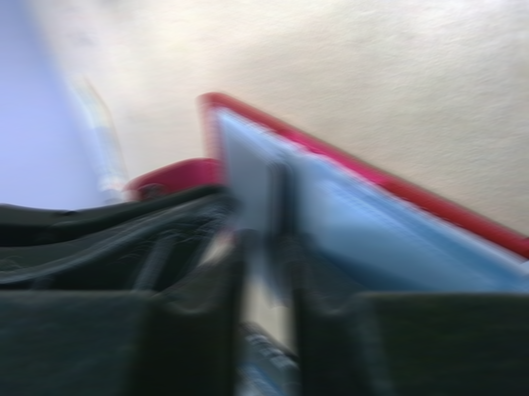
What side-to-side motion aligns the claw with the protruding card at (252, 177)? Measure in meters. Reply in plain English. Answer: About 0.007 m left.
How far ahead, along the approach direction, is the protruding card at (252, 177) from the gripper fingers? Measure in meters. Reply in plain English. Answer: Approximately 0.018 m.
